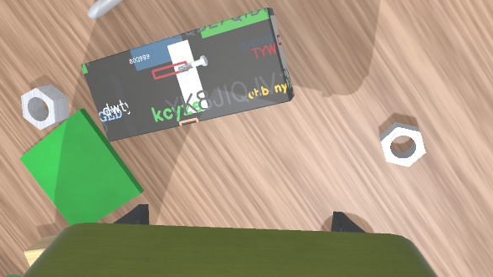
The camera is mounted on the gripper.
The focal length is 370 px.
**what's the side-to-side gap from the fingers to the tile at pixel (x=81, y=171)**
left by 147mm

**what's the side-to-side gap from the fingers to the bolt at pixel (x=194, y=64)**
left by 34mm

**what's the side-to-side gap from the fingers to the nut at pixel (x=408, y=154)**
right by 114mm

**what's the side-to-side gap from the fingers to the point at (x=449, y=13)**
right by 132mm

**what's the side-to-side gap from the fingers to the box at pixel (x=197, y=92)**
left by 34mm

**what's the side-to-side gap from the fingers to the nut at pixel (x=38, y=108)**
left by 181mm

